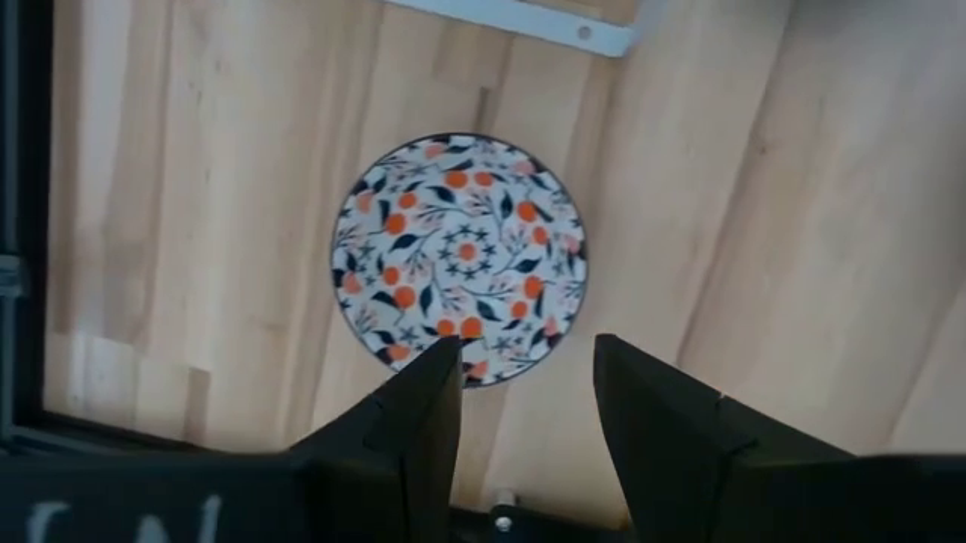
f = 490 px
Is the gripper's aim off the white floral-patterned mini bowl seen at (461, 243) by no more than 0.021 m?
No.
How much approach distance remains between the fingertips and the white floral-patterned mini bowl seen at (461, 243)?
165 mm.
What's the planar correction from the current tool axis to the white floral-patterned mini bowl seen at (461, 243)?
25 mm to the left, then 20 mm down.
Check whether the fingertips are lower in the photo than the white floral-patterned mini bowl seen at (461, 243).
Yes.
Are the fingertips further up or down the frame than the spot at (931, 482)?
Up.
